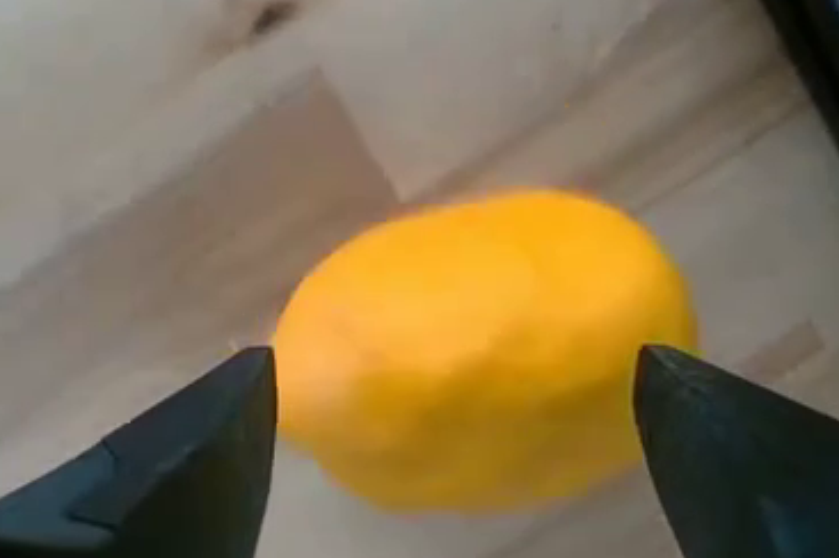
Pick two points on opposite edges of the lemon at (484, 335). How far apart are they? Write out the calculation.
Actual size ≈ 6.3 cm
Edges: (473, 196), (498, 511)
Apparent size = sqrt((498 - 473)^2 + (511 - 196)^2) = 316 px
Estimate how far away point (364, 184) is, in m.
0.161
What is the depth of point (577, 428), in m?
0.139
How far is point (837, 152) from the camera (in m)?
0.166
